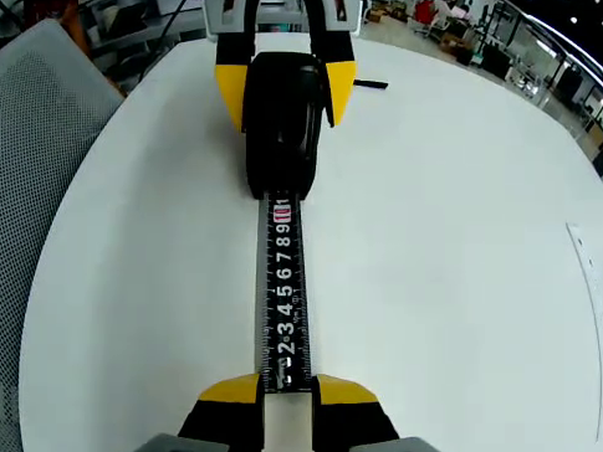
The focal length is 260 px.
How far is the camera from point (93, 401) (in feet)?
0.30

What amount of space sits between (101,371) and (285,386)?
11.2 centimetres

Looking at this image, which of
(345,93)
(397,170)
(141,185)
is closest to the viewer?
(345,93)

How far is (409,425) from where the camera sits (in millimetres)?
105

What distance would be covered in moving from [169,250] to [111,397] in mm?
102

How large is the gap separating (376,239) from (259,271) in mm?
78

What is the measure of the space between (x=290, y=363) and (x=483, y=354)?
12.9 centimetres

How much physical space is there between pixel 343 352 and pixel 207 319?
0.08 metres

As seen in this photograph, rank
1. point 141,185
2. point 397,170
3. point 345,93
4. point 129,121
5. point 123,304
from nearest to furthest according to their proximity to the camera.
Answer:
point 123,304
point 345,93
point 141,185
point 397,170
point 129,121

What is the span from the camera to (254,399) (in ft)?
0.25

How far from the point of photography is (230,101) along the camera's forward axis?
0.502ft

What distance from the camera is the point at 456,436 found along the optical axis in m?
0.10

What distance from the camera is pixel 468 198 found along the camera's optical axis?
0.665 feet

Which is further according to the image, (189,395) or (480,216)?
(480,216)

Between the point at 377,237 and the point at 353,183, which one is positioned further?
the point at 353,183

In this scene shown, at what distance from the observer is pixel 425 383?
0.390ft

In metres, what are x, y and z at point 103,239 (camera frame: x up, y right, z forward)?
(-0.005, -0.143, 0.152)

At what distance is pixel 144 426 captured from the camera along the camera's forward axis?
9.1 cm

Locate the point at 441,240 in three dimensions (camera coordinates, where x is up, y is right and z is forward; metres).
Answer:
(-0.008, 0.103, 0.173)

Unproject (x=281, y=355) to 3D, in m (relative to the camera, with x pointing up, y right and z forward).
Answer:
(-0.062, -0.009, 0.115)

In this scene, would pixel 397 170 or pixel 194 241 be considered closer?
pixel 194 241

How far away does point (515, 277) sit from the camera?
0.533ft

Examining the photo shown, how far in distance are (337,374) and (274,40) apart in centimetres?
49.6
